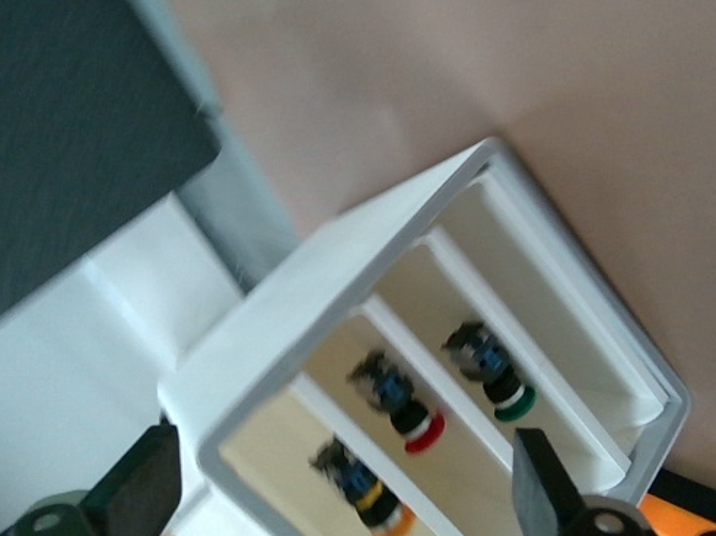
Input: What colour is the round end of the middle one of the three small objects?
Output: Its round end is red.
Input: Relative to the camera, is pixel <455, 58> farther off than pixel <362, 172>? Return a boolean.
Output: False
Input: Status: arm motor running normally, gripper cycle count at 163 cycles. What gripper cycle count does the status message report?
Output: The status message reports 163 cycles.
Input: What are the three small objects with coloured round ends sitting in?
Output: They are sitting in the compartments of a white divided holder.
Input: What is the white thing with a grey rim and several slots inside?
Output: It looks like an open white box or rack divided into compartments.
